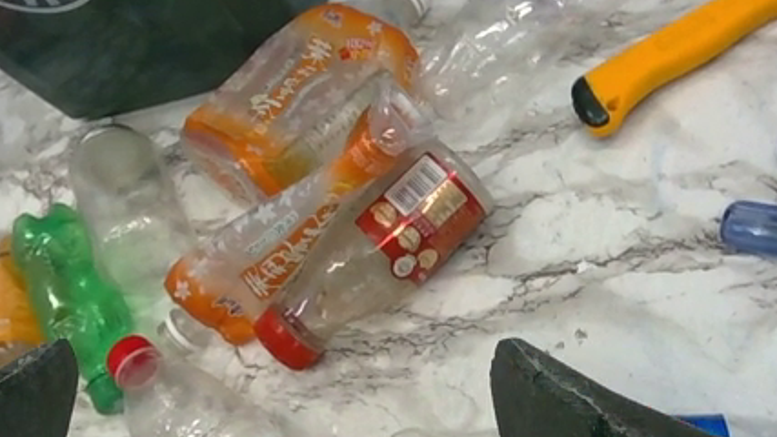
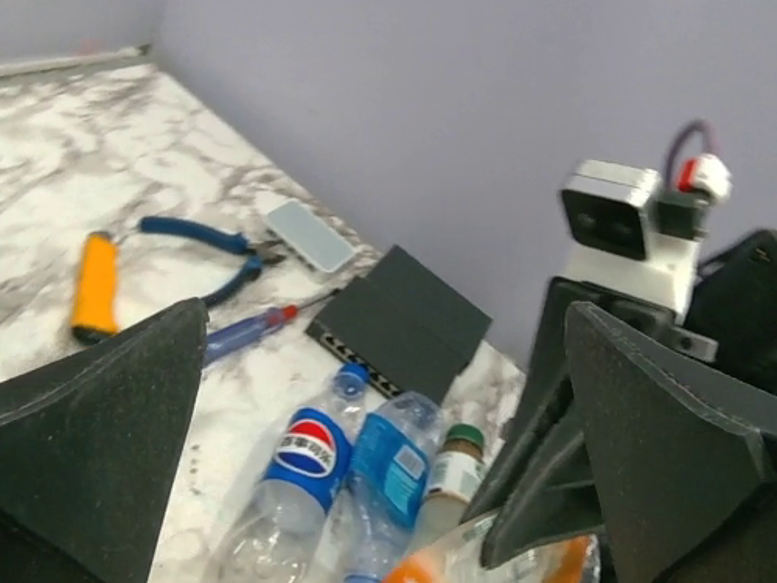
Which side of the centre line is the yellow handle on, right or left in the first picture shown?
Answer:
right
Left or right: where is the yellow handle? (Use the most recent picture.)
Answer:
left
